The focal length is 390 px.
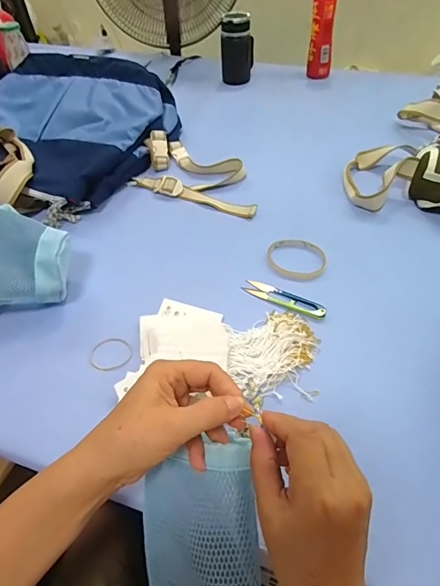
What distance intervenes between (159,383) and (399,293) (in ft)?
1.301

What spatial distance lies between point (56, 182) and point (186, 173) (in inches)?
9.38

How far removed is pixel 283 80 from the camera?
1.096 metres

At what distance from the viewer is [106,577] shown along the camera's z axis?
0.522 meters

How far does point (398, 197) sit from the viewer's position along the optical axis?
0.684m

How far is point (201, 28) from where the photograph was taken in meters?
1.232

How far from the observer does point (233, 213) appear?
67.5cm

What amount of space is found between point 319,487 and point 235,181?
603mm

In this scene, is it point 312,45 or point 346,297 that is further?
point 312,45

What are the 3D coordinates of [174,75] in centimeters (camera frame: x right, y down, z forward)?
(-13.1, -62.6, 113.0)

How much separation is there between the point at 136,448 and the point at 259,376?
0.213 meters

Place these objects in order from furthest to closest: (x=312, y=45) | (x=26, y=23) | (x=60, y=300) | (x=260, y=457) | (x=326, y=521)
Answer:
(x=26, y=23) > (x=312, y=45) > (x=60, y=300) > (x=260, y=457) > (x=326, y=521)

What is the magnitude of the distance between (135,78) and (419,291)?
2.224 ft

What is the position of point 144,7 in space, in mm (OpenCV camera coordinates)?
(-213, -805, 1113)

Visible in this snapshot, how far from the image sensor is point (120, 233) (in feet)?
2.092

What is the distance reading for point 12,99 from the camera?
855 mm

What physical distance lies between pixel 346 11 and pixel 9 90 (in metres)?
1.684

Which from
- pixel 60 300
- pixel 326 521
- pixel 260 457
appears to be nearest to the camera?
pixel 326 521

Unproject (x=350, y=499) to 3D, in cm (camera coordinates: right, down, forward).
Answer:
(7.5, 11.8, 21.9)

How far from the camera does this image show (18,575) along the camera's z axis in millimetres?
254

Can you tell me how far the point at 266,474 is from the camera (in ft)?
0.825

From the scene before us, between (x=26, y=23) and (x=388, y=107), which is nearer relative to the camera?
(x=388, y=107)

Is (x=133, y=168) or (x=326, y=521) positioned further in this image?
(x=133, y=168)
